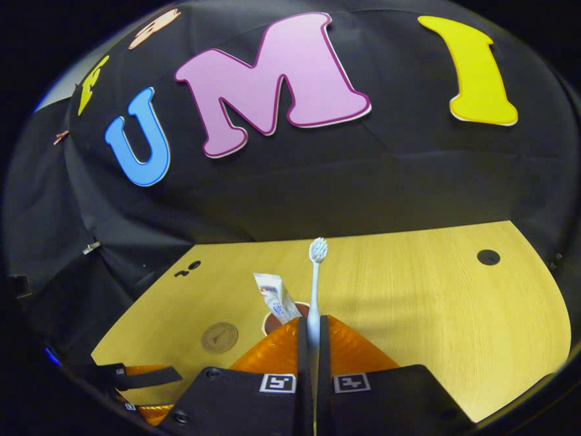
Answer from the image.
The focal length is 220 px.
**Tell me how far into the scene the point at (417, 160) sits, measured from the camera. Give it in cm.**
32.4

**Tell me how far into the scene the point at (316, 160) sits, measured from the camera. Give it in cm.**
39.4

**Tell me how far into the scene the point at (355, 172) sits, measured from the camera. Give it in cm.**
38.5

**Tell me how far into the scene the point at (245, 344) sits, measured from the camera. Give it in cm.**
30.9

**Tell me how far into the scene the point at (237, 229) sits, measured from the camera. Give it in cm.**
61.1

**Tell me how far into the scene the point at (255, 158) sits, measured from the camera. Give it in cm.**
42.8

